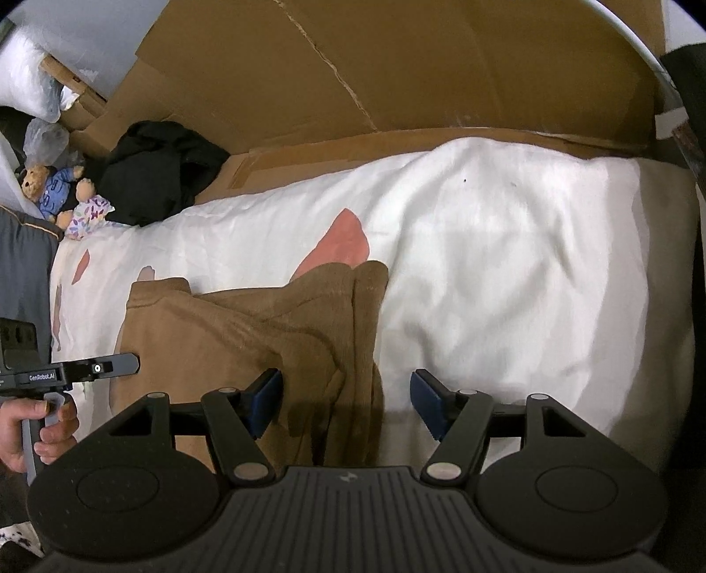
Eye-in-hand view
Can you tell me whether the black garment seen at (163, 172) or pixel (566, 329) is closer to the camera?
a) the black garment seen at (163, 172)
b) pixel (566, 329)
b

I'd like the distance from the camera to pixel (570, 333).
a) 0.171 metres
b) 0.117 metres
b

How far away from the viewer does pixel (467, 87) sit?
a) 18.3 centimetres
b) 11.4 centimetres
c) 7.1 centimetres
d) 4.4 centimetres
a

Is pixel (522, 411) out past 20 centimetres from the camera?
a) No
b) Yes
a

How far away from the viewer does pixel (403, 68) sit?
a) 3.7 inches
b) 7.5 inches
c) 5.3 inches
b

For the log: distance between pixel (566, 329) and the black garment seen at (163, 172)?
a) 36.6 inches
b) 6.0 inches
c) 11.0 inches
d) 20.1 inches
d

